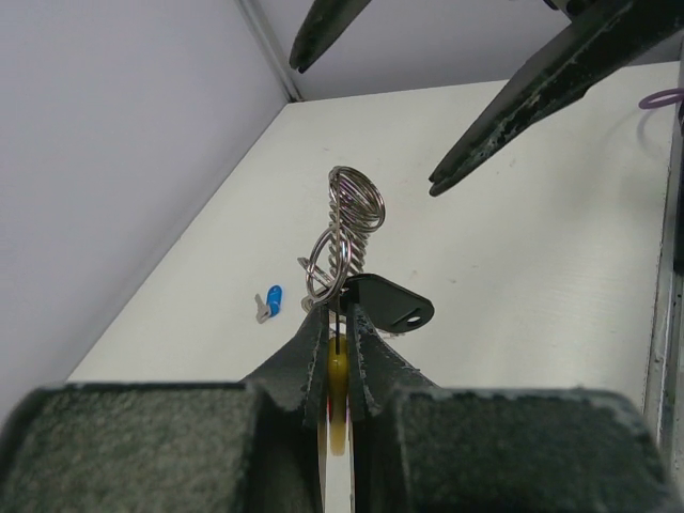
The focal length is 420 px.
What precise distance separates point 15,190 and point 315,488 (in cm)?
67.9

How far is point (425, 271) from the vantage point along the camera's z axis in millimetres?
494

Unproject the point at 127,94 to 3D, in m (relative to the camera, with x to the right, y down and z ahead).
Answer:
(-0.348, -0.269, 0.673)

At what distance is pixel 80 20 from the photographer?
60.5 centimetres

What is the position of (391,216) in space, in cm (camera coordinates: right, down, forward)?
(6.8, -6.1, 57.7)

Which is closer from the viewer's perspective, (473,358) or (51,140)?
(473,358)

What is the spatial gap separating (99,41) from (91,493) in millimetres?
778

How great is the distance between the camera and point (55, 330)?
62.6 cm

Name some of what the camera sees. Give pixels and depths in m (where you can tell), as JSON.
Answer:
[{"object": "blue-headed key", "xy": [273, 302], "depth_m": 0.551}, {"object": "yellow segment", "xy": [338, 369]}, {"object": "keyring", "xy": [350, 214]}]

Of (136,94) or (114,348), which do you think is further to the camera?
(136,94)

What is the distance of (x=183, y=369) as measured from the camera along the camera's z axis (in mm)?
547

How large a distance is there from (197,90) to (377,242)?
483 mm

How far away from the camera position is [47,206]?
60.0 cm

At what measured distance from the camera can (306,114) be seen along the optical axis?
2.848 ft

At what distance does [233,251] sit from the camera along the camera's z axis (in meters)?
0.668

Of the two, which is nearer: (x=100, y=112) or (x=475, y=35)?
(x=100, y=112)

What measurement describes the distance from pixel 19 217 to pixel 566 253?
2.293ft

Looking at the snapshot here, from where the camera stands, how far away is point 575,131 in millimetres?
544
